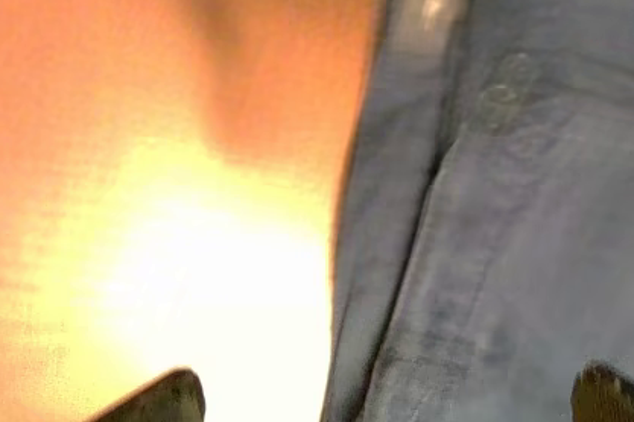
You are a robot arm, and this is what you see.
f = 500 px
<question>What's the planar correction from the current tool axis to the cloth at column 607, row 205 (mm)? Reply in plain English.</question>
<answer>Aligning the claw with the cloth at column 607, row 205 in the tool frame takes 105 millimetres right and 26 millimetres down.</answer>
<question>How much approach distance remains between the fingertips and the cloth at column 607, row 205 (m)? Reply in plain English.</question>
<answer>For the fingertips to be even with the cloth at column 607, row 205, the arm must advance 0.143 metres.</answer>
